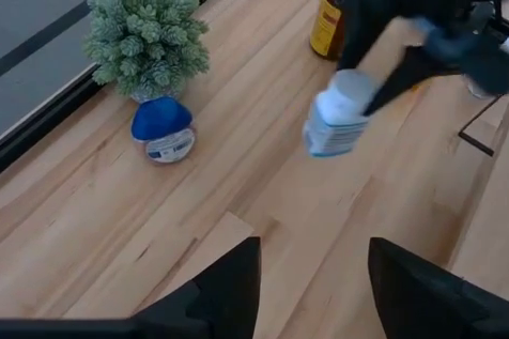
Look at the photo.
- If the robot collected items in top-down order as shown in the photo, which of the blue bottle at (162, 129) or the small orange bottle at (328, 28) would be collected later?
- The blue bottle.
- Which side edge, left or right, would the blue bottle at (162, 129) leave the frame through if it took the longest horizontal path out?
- Right.
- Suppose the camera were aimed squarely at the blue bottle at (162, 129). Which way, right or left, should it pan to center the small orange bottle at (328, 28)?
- Right.
